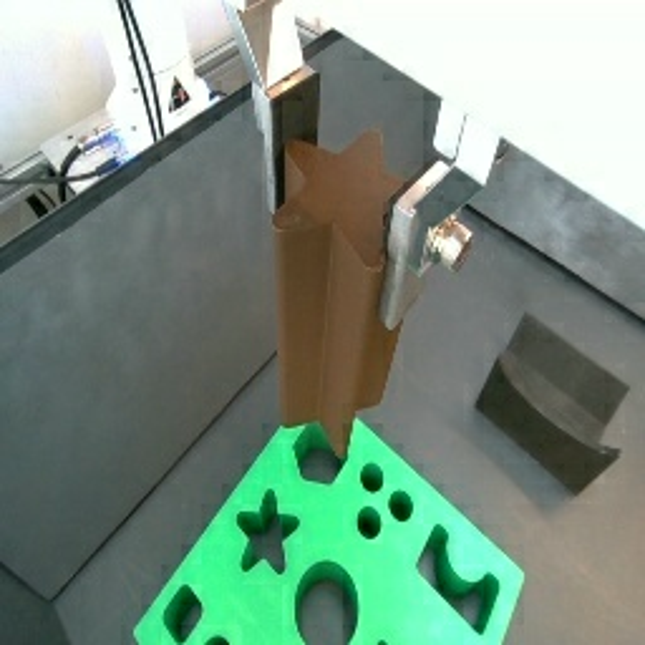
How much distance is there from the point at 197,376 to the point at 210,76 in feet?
2.078

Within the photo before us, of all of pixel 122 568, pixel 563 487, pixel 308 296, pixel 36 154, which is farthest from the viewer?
pixel 36 154

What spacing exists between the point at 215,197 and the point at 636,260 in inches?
20.97

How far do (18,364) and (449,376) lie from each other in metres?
0.447

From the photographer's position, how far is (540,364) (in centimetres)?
46.7

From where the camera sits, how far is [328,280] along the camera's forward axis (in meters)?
0.139

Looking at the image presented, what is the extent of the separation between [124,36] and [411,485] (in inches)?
21.31

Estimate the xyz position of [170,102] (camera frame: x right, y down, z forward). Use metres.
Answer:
(-0.207, -0.240, 0.561)

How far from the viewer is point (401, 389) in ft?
1.544

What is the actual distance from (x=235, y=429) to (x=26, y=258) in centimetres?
23.8

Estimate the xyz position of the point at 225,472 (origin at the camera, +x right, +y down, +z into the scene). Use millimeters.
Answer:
(-97, 120, 427)

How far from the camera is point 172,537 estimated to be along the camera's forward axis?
1.299 ft

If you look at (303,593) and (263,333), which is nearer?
(303,593)

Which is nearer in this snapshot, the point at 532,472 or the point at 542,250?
the point at 532,472

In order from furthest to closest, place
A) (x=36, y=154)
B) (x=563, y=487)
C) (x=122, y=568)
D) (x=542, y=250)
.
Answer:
(x=36, y=154), (x=542, y=250), (x=563, y=487), (x=122, y=568)

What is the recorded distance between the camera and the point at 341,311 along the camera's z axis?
0.138 m

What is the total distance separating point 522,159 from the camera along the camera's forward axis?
572mm

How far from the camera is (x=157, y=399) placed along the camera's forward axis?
16.35 inches

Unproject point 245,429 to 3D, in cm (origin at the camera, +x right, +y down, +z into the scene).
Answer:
(-7.9, 8.9, 45.0)

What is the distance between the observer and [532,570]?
375mm

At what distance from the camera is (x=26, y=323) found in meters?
0.351

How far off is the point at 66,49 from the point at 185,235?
0.536 metres

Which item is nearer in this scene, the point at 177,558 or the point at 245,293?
the point at 177,558
